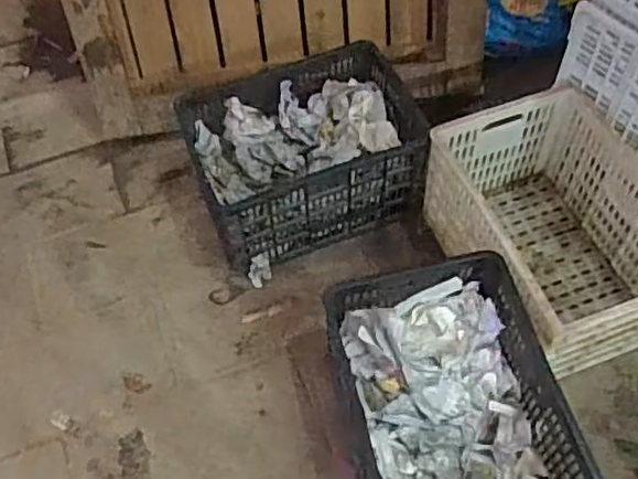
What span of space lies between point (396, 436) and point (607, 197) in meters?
0.700

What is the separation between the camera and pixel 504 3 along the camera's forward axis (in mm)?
1781

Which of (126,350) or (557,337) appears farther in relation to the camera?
(126,350)

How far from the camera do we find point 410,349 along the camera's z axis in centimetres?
134.3

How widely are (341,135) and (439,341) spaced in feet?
1.764

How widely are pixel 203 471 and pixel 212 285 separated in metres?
0.417

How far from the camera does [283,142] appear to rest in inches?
61.97

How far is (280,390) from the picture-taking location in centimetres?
145.4

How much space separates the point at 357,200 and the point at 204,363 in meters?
0.491

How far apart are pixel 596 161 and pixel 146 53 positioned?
3.597 feet

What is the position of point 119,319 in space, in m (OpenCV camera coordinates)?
(-0.450, 0.180, 1.551)

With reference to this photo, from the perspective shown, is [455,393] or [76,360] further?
[76,360]

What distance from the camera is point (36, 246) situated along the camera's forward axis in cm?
163.6

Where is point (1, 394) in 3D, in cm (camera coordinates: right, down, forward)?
(-68.0, 33.2, 146.8)

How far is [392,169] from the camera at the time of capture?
59.55 inches

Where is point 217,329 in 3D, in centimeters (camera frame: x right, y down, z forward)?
(-22.5, 19.9, 152.7)

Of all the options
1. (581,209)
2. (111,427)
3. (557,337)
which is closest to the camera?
(557,337)

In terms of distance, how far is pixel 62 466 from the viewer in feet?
4.457

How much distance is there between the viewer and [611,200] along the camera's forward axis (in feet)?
4.878

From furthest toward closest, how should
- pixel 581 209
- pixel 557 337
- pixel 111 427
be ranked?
pixel 581 209
pixel 111 427
pixel 557 337

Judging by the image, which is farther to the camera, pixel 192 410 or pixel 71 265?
pixel 71 265

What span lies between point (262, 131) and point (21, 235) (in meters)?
0.638

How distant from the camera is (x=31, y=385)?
1.477 m
